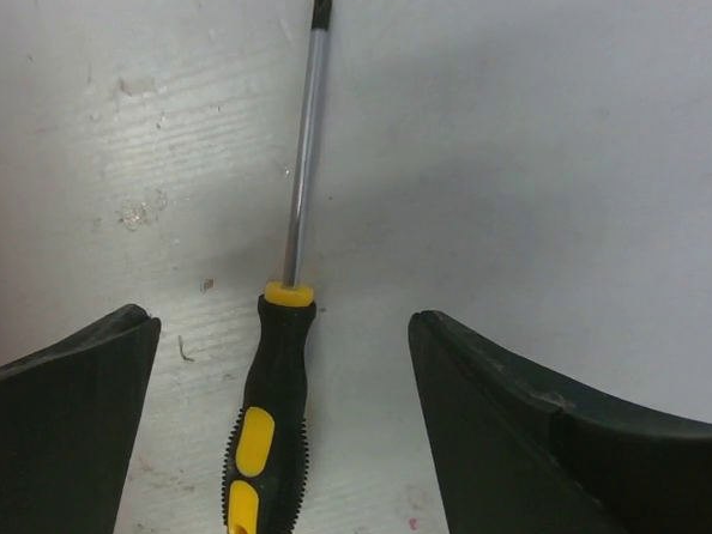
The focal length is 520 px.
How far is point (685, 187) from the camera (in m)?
0.18
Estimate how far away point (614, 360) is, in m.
0.20
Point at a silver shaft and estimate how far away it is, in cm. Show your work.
Location: (318, 34)
Opposite edges: (290, 286), (320, 29)
Apparent span = √((320 - 290)² + (286 - 29)²) = 259 px
True span ≈ 8.6 cm
Distance from the camera = focal length × true span / apparent span = 520 × 8.6 / 259 = 17.3 cm
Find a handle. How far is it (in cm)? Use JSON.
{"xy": [267, 449], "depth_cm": 17.6}
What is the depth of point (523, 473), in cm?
7.6
